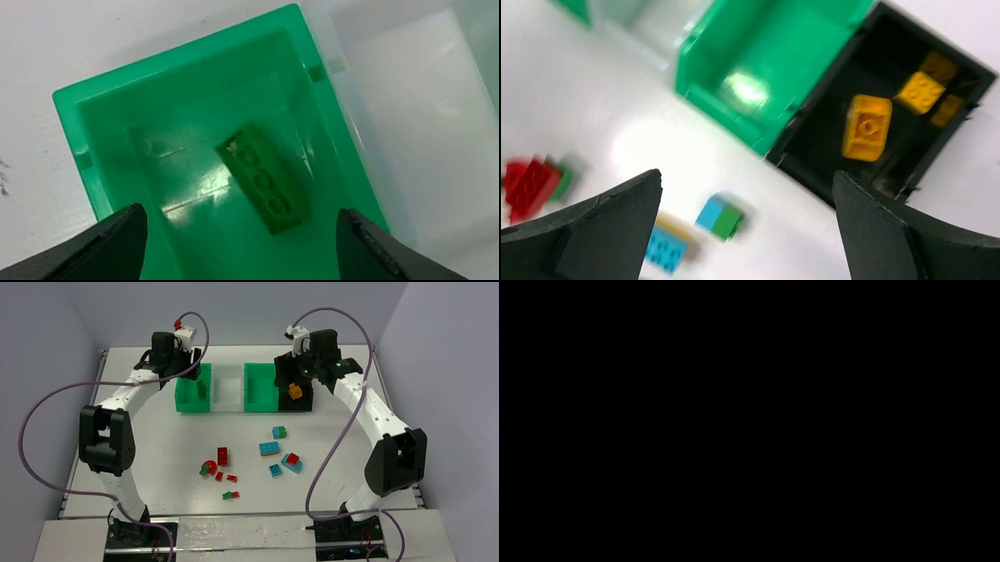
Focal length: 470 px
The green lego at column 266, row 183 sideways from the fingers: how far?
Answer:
1.0 centimeters to the right
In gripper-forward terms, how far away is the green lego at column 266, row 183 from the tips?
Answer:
approx. 8.0 centimeters
